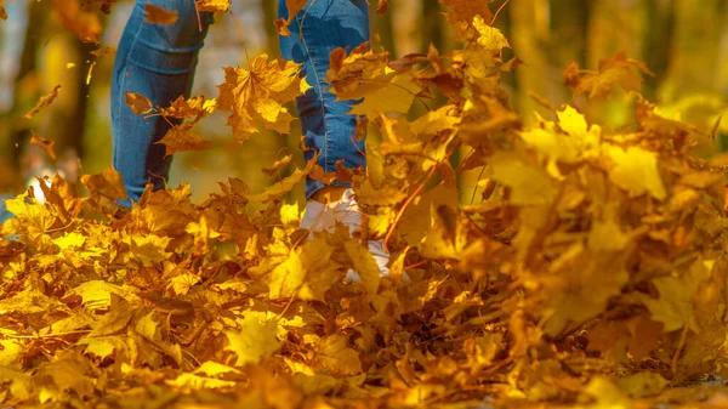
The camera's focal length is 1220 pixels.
| the spot at (x=438, y=219) ↔ the white sneaker located at (x=348, y=219) distance (m) | 0.35 |
| the yellow maple leaf located at (x=261, y=95) range from camera (m) | 1.92 |
| the spot at (x=438, y=219)-the spot at (x=337, y=212) closer to camera | spot at (x=438, y=219) |
| the white sneaker located at (x=348, y=219) distance to camera (m) | 1.92 |
